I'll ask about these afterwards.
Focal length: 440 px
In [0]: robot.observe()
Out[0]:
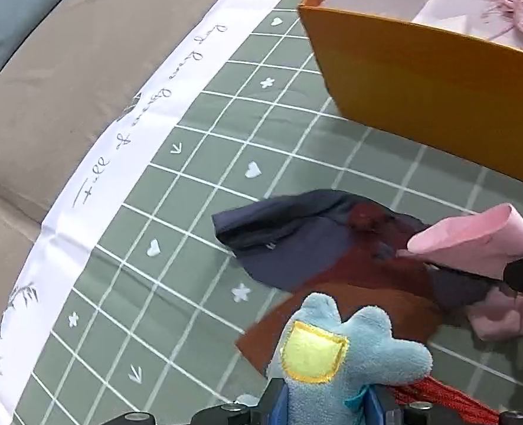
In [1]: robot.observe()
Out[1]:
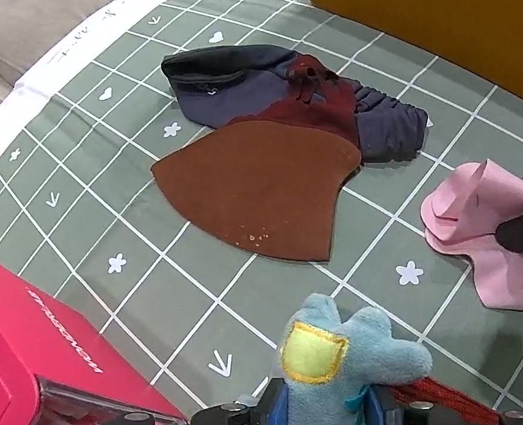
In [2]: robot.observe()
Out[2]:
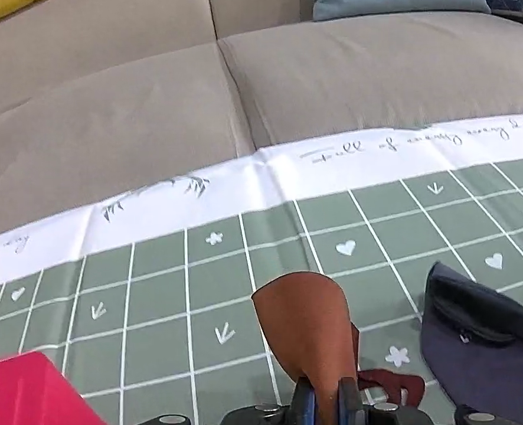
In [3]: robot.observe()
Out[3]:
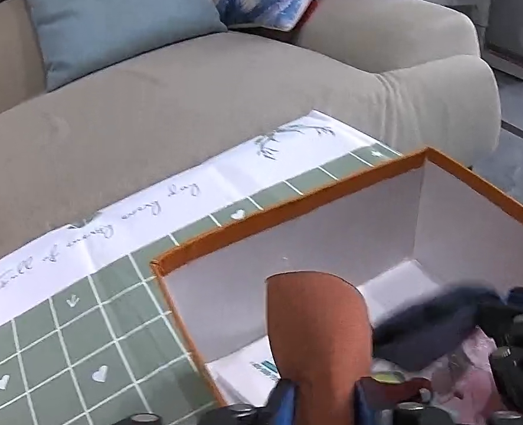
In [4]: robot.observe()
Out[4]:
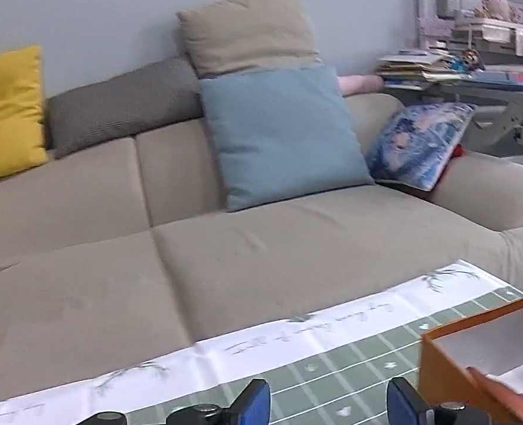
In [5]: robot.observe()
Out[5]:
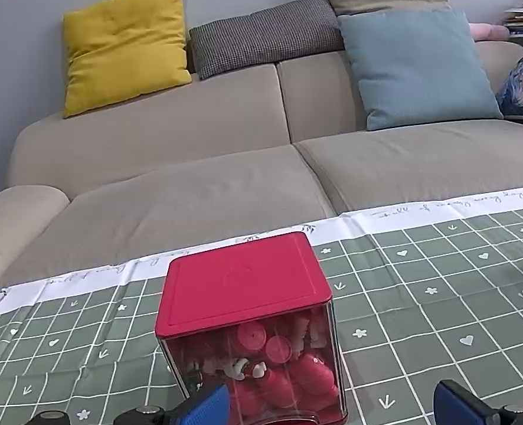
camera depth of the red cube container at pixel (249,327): 282mm
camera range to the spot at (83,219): 1029mm
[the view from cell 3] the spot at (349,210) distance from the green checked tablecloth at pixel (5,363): 330mm
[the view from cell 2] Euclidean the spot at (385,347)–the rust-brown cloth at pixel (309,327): 107mm
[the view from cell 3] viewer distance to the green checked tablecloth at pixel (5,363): 339mm
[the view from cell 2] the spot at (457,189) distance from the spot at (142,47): 907mm
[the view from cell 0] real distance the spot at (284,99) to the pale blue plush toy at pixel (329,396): 318mm
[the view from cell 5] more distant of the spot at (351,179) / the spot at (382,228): The spot at (351,179)
